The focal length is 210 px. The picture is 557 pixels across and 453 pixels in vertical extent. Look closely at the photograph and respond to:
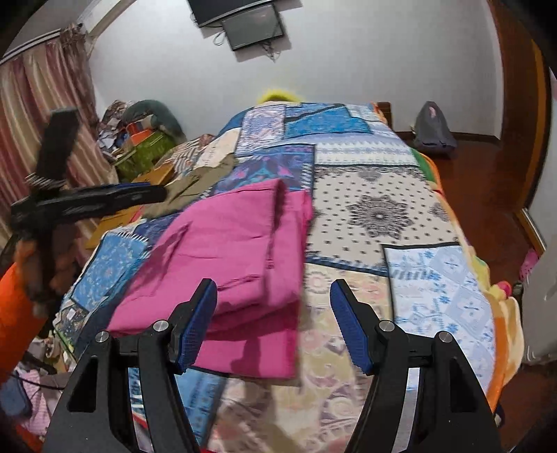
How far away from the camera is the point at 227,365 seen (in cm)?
13.5

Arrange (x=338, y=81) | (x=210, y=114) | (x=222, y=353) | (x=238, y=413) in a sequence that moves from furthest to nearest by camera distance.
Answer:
(x=210, y=114) → (x=338, y=81) → (x=222, y=353) → (x=238, y=413)

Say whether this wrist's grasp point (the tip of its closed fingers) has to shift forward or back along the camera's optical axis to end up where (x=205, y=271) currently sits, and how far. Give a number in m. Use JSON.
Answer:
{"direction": "forward", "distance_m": 0.048}

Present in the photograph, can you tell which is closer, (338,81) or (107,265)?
(107,265)

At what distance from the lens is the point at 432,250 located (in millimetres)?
229

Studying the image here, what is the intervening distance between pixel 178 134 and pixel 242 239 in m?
1.908

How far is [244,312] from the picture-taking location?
0.502 feet

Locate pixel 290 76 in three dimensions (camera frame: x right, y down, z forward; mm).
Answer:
(136, -1139, 1285)

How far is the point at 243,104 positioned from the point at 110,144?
1.282 m

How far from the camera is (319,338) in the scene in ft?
0.522

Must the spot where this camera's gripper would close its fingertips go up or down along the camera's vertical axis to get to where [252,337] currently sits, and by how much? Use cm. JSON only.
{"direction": "down", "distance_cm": 4.5}

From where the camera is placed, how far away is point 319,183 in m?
0.390

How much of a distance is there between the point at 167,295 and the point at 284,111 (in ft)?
2.677

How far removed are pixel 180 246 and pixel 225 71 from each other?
1.665 m

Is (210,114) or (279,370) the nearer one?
(279,370)

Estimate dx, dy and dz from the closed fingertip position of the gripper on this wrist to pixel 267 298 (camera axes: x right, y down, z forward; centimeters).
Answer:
(-0.5, 1.4, 2.8)

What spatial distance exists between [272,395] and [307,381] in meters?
0.029

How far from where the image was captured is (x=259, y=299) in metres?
0.152

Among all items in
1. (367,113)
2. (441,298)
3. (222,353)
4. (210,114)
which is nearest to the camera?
(222,353)

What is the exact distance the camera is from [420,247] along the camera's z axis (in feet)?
0.789

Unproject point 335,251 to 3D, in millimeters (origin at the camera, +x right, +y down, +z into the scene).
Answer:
(76, 23, 248)

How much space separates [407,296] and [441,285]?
0.050 m

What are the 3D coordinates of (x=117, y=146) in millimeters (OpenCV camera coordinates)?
(-1426, -783, 1483)

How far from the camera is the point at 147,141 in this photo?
57.49 inches

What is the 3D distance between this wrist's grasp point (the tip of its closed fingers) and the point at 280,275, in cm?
4.5

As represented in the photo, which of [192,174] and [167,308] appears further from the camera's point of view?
[192,174]

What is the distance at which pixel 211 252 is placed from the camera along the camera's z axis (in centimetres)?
20.4
